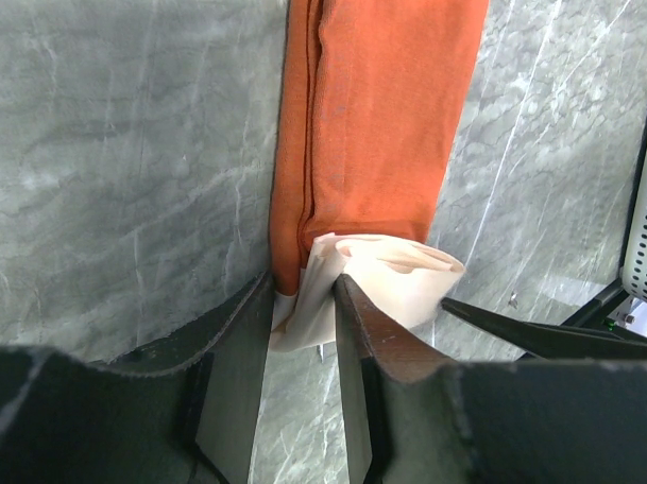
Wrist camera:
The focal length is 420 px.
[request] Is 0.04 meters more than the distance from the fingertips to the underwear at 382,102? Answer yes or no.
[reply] no
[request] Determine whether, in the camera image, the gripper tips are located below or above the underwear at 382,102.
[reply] below
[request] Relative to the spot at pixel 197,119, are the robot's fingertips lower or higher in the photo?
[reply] lower
